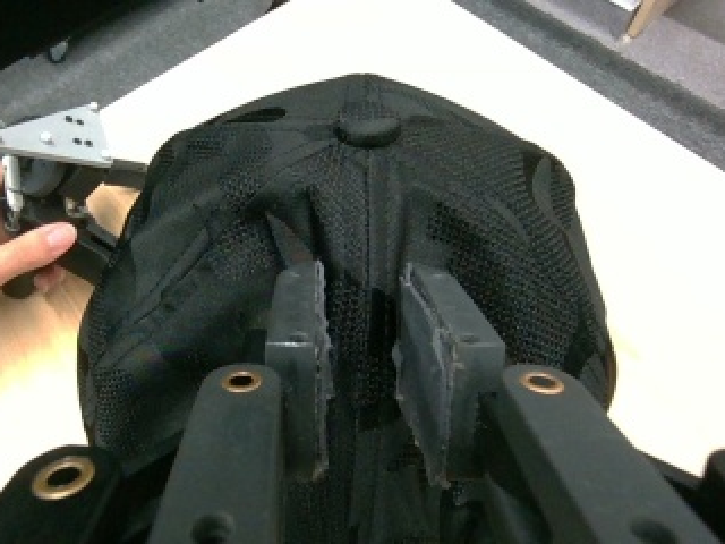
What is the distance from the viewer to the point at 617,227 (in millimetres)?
415

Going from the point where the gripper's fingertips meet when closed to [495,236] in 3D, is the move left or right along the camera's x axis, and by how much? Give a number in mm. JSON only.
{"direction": "right", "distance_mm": 32}

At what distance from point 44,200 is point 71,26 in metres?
1.331

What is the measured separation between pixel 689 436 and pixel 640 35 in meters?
1.397

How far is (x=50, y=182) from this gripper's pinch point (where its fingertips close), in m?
0.271

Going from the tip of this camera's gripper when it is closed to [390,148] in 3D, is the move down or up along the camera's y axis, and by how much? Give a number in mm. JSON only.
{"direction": "up", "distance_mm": 33}

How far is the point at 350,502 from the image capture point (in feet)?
0.331

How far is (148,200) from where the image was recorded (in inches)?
5.44

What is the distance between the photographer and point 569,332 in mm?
106

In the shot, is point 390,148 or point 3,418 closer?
point 390,148

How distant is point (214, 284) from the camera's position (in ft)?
0.334

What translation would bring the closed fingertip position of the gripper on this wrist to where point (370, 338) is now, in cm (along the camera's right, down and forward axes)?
(0.3, 0.6, -1.7)

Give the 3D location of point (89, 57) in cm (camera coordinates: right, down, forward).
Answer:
(-81.1, -63.7, 138.7)

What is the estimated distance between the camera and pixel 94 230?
1.089 feet

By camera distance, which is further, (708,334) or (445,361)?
(708,334)

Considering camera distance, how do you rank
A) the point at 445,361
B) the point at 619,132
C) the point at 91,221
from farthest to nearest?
1. the point at 619,132
2. the point at 91,221
3. the point at 445,361

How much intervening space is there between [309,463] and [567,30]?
5.308ft

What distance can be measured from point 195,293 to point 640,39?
5.337 ft

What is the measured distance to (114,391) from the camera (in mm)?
105

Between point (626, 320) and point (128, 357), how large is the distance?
367mm

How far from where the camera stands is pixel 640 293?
0.389 m

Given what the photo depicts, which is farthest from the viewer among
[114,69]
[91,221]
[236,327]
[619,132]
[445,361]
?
[114,69]

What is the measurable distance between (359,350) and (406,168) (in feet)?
0.140

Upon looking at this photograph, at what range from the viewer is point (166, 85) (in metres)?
0.492

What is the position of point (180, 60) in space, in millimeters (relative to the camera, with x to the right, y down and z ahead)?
(-533, -619, 1390)

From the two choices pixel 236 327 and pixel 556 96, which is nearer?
pixel 236 327

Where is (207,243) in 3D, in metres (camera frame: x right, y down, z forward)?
(-0.033, -0.006, 0.103)
